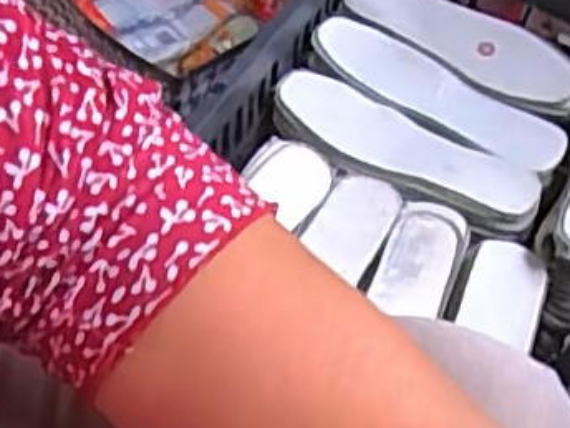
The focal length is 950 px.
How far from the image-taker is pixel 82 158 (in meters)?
0.302

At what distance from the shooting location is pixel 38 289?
314 mm

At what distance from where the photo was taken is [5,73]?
27.2 cm

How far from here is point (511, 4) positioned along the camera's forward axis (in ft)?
2.881

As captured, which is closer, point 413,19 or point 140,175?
point 140,175

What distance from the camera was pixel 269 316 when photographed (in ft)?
0.966

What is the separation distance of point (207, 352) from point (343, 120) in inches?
20.82

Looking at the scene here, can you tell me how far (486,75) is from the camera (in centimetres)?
83.1

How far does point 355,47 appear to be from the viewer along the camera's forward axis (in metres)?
0.848

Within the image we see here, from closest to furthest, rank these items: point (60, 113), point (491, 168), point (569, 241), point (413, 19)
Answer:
point (60, 113), point (569, 241), point (491, 168), point (413, 19)

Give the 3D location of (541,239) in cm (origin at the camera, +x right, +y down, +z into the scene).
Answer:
(19.7, 2.0, 73.8)

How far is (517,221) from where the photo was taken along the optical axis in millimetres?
754

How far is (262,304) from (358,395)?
4.1 cm

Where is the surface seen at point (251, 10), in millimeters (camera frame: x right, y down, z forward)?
(-40, -237, 1115)

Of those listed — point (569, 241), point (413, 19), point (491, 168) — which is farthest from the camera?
point (413, 19)

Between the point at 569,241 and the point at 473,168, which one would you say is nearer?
the point at 569,241

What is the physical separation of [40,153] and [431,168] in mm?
533

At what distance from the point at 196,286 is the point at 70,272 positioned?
44mm

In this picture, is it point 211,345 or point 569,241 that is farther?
point 569,241

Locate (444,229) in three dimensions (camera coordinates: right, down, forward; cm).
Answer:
(12.5, 1.2, 75.0)

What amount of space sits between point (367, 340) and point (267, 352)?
3.2 cm

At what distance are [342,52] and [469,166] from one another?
0.511 ft

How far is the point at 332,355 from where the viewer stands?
0.289 m
